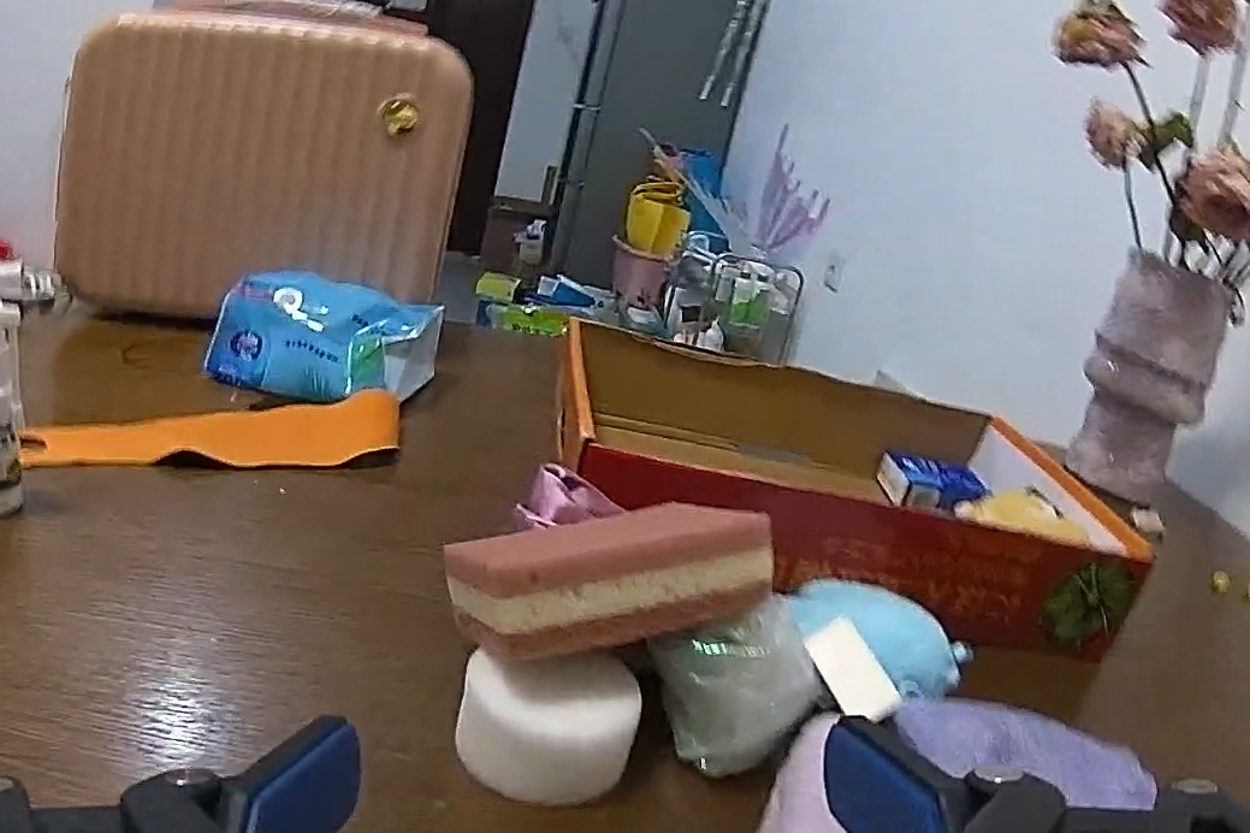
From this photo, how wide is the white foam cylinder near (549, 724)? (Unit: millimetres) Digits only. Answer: 59
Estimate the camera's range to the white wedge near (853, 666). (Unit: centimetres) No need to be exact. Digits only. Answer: 31
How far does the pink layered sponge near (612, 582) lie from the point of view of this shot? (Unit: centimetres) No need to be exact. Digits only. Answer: 28
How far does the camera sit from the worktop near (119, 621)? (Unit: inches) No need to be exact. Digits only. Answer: 12
